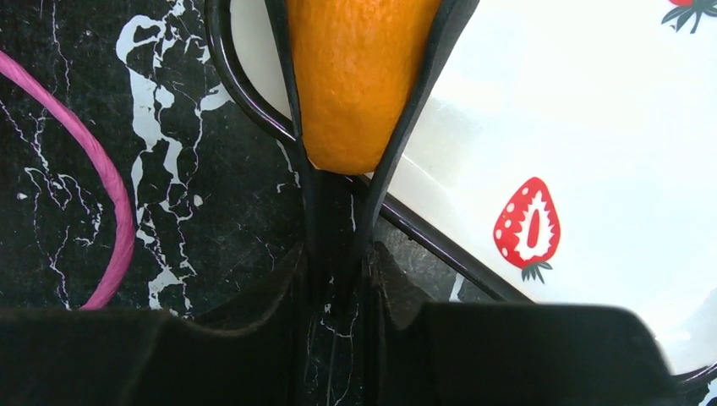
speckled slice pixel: Speckled slice not visible
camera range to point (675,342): 6.6 in
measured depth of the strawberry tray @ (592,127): 5.9 in
